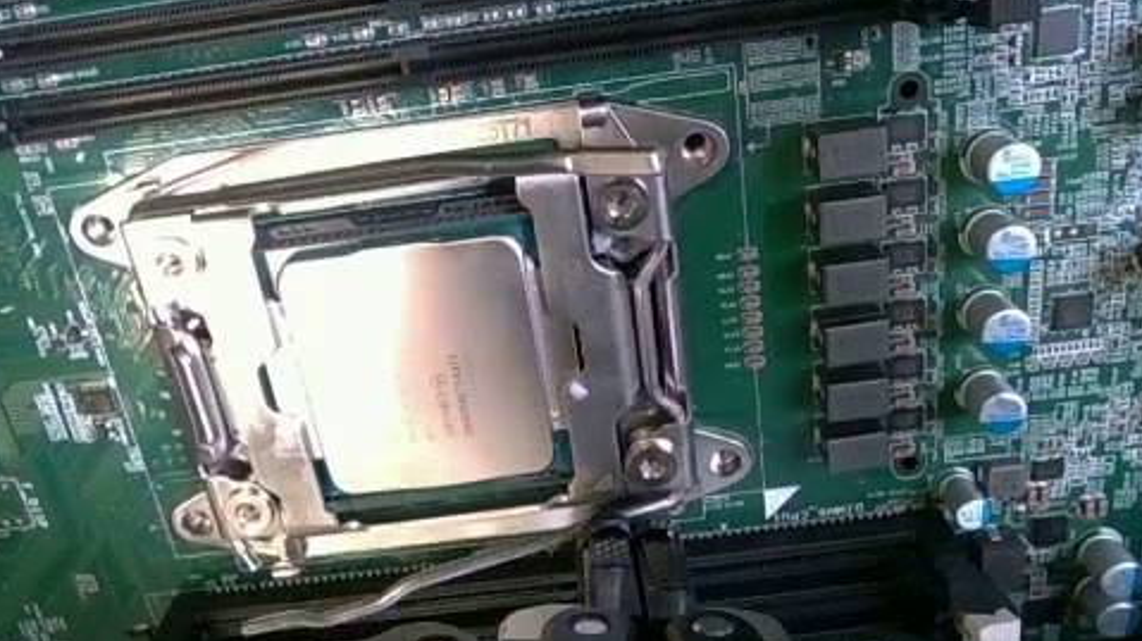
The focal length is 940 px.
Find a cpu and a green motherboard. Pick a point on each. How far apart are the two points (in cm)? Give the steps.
Cpu: at (416, 358), depth ≈ 14.6 cm
Green motherboard: at (5, 399), depth ≈ 15.8 cm
Offset across the image ≈ 7.2 cm
Depth offset = 15.8 - 14.6 = 1.2 cm
Distance = √(offset across the image² + depth offset²) = √(7.2² + 1.2²) = 7.3 cm
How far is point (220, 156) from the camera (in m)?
0.142
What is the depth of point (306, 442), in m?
0.152
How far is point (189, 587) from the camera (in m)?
0.174
